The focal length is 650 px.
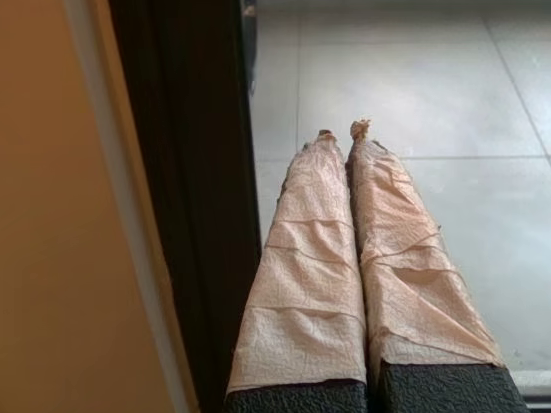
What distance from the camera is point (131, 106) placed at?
2.007ft

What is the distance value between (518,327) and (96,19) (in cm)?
92.0

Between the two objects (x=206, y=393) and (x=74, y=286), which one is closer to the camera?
(x=74, y=286)

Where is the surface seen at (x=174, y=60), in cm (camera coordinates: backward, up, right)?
(-59.2, 13.3, -9.1)

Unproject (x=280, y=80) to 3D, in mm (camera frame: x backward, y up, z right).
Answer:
(-1710, 331, 14)

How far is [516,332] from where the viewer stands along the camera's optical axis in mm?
1145

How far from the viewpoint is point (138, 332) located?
0.691 m

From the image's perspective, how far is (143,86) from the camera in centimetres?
59.8

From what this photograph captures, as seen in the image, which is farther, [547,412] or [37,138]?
[547,412]

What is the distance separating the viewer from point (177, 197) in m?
0.687

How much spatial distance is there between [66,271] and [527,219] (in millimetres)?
1004

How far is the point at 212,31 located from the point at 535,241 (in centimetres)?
94.4

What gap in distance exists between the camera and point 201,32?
0.576 m

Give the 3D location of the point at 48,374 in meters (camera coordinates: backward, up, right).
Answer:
(-0.719, -0.183, -0.247)

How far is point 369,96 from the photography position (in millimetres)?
1630

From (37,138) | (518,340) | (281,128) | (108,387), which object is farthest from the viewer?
(281,128)

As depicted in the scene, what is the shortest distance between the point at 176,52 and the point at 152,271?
0.817 ft

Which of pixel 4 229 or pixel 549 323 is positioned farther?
pixel 549 323

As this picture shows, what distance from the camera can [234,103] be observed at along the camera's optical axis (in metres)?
0.624

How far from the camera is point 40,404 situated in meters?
0.750

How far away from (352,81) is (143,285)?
1.142 meters

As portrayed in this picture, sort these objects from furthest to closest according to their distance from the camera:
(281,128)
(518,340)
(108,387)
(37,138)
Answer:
(281,128), (518,340), (108,387), (37,138)

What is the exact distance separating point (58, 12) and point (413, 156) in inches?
44.20
